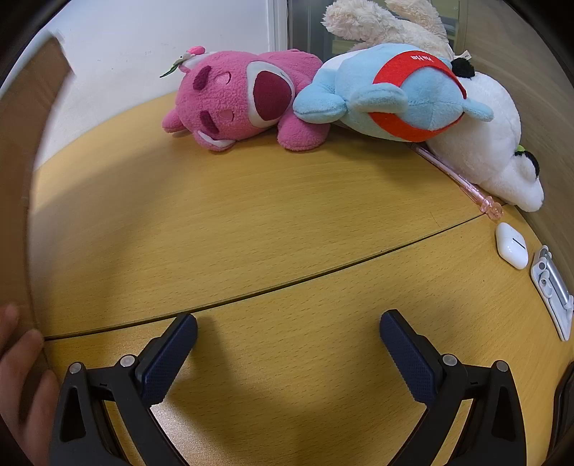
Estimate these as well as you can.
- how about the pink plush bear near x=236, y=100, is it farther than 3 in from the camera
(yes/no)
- Yes.
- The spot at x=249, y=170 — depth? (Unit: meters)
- 0.193 m.
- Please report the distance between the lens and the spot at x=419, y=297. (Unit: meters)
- 0.117 m.
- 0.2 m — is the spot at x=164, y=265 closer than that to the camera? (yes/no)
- Yes.
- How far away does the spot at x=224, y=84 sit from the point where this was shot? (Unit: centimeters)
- 15.5 cm.
